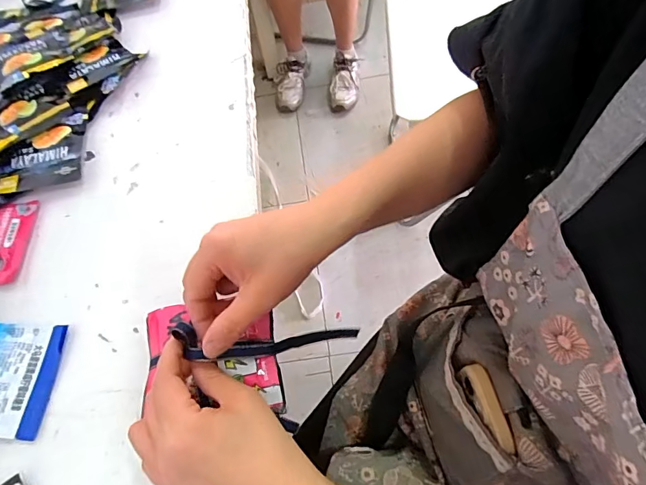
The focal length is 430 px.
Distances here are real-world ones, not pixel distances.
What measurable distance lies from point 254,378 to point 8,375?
0.213 meters

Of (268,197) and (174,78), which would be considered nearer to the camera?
(174,78)

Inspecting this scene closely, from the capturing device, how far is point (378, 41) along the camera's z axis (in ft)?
5.082

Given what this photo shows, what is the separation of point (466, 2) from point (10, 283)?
1.035m

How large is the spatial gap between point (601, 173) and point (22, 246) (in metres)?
0.471

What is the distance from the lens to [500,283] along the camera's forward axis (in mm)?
346

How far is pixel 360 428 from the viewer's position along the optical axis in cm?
47.7

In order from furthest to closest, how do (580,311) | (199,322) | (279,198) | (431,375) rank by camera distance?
(279,198) → (431,375) → (199,322) → (580,311)

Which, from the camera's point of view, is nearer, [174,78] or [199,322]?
[199,322]

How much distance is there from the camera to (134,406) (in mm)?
324

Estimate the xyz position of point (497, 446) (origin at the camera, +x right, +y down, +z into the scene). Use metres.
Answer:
(0.134, 0.158, 0.340)

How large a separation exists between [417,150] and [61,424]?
348 millimetres

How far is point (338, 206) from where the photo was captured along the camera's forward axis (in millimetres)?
294

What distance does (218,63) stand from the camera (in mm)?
497

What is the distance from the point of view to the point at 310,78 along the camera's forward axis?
1483 millimetres

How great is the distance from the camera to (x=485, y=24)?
33.6 centimetres

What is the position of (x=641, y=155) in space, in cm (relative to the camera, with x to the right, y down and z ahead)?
(15.6, -4.3, 21.6)

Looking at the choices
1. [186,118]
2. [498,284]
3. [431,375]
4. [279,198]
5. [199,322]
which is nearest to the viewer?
[199,322]

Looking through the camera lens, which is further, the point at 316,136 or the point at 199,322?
the point at 316,136

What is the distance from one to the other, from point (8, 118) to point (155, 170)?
0.600 feet

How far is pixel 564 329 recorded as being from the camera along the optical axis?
0.864 feet

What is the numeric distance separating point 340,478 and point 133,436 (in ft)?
0.750

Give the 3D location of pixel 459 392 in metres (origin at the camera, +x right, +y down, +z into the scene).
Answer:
(0.117, 0.129, 0.376)
